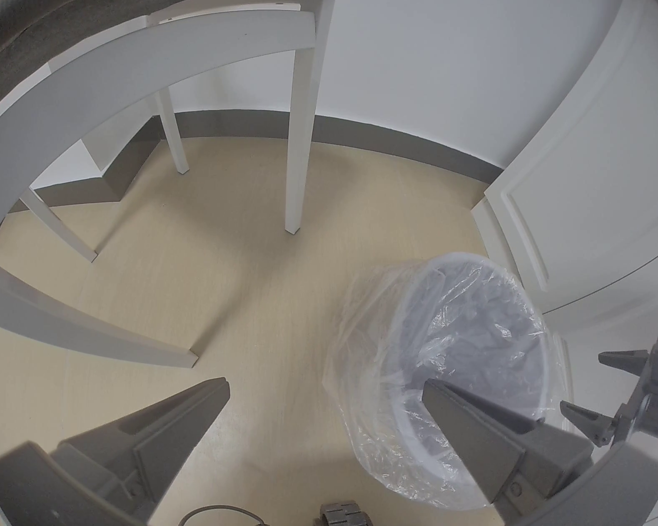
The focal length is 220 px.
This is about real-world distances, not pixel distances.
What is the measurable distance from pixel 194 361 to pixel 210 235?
10.39 inches

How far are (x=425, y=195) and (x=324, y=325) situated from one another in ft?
1.713

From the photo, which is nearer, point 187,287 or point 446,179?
point 187,287

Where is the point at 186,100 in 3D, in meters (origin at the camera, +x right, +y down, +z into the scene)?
(-0.414, -0.491, 0.471)

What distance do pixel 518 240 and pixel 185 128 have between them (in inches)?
40.47

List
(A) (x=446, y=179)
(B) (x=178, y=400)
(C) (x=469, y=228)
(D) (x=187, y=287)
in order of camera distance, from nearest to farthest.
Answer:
(B) (x=178, y=400) → (D) (x=187, y=287) → (C) (x=469, y=228) → (A) (x=446, y=179)

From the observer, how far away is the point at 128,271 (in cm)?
35.4

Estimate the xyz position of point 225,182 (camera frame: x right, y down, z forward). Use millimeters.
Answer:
(-268, -215, 511)

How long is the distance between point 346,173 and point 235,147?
1.142 ft

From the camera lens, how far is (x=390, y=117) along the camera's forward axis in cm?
58.3

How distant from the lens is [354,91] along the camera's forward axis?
51.5 centimetres

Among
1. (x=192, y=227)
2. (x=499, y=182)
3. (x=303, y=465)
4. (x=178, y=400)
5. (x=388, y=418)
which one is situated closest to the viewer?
(x=178, y=400)

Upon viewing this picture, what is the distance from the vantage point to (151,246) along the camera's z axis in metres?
0.391

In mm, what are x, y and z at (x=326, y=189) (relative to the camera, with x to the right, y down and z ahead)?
(-6, -196, 559)

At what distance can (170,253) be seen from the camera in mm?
395

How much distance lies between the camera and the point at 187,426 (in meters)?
0.052

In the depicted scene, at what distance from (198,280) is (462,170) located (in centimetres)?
95.6

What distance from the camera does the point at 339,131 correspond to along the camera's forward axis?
627mm

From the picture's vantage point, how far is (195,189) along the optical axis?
0.484 metres

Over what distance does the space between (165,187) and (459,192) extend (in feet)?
3.081

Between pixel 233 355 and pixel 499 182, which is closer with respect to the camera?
pixel 233 355

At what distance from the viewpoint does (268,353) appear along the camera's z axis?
34.9 centimetres

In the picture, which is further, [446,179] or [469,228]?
[446,179]
